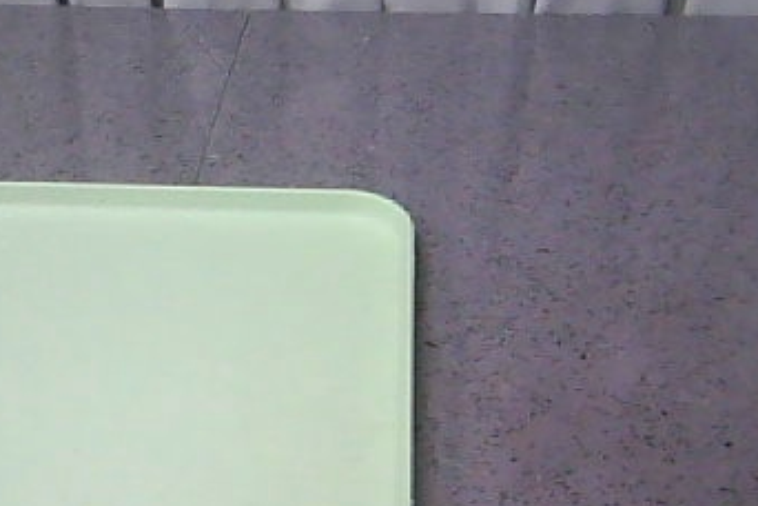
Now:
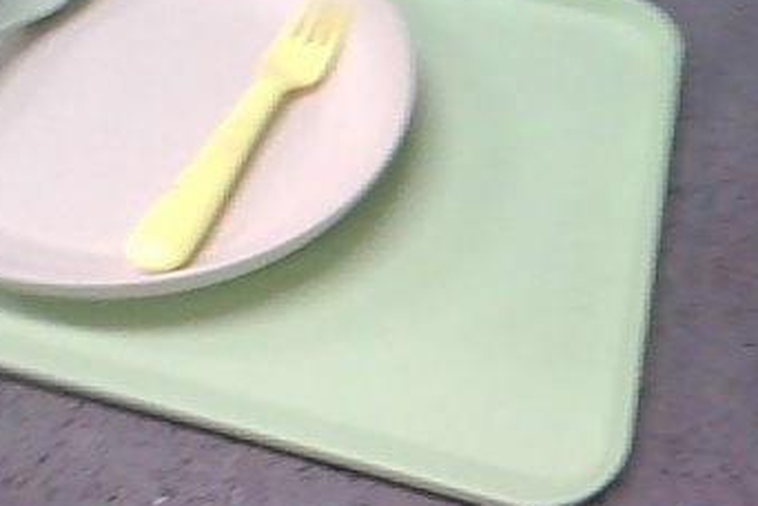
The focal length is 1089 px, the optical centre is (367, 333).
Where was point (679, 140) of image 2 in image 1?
[425, 302]
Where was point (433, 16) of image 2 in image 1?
[189, 242]
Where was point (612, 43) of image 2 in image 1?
[354, 234]
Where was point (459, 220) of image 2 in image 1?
[232, 406]
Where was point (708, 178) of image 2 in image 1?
[455, 328]
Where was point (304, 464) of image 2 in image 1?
out of view
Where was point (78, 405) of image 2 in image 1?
out of view
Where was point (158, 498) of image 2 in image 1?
out of view
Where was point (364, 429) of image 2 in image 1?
out of view
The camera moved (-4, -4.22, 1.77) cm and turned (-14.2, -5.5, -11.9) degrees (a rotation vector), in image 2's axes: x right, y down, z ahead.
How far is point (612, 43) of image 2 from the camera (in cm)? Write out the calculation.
In image 1: (354, 234)
Lens distortion: small
With the camera's turn undone = (354, 234) rotated by (14.2, 5.5, 11.9) degrees = (512, -39)
Parallax in x = 512 − 612 = -100 px
Pixels from centre = 512 − 367 = 145 px
Depth = (focal length × move right − pixels from centre × move ahead) / parallax = (1089 × (-4) − 145 × 1.77) / (-100) = (-4356 − 256.65) / (-100) = -4612.65 / (-100) = 46.1 cm
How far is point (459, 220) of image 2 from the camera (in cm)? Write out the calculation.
In image 1: (232, 406)
Lens distortion: small
With the camera's turn undone = (232, 406) rotated by (14.2, 5.5, 11.9) degrees = (352, 117)
Parallax in x = 352 − 459 = -107 px
Pixels from centre = 352 − 367 = -15 px
Depth = (focal length × move right − pixels from centre × move ahead) / parallax = (1089 × (-4) − (-15) × 1.77) / (-107) = (-4356 − (-26.55)) / (-107) = -4329.45 / (-107) = 40.5 cm
